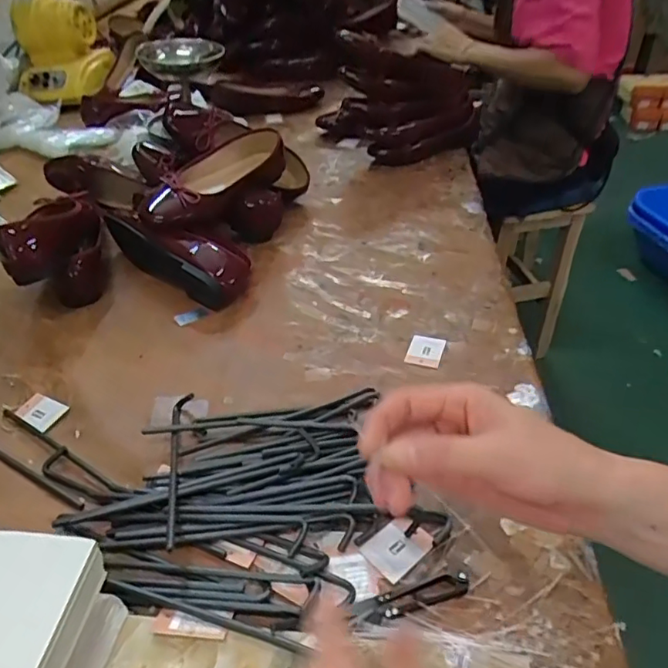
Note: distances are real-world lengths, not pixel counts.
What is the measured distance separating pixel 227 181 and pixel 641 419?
1.408 m

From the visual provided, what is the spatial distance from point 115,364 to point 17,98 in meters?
0.809

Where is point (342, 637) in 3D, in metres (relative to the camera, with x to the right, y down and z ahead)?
(0.005, 0.205, 0.380)

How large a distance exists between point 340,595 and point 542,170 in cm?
104.3

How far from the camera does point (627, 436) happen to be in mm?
1630

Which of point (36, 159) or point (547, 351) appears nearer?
point (36, 159)

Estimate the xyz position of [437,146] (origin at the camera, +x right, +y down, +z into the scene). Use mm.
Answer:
(190, -343, 1032)

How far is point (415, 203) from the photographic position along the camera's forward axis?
36.14 inches

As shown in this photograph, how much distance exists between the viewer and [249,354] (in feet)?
2.101

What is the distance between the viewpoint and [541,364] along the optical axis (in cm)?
165.4

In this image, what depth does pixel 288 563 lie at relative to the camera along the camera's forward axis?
1.408 ft

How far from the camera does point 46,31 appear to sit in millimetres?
1154

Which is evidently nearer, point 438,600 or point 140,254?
point 438,600

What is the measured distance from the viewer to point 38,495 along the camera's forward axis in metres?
0.486

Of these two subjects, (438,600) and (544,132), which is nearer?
(438,600)

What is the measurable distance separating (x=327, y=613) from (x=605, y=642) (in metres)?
0.190

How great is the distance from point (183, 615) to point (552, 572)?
0.271 meters

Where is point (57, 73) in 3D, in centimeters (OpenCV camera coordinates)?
(-59.1, -55.6, 120.3)

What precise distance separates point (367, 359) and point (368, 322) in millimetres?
67

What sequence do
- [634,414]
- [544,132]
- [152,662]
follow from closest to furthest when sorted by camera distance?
[152,662] < [544,132] < [634,414]

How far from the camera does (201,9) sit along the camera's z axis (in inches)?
51.97

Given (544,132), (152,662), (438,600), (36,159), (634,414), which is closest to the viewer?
(152,662)

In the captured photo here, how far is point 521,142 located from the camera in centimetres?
115.9
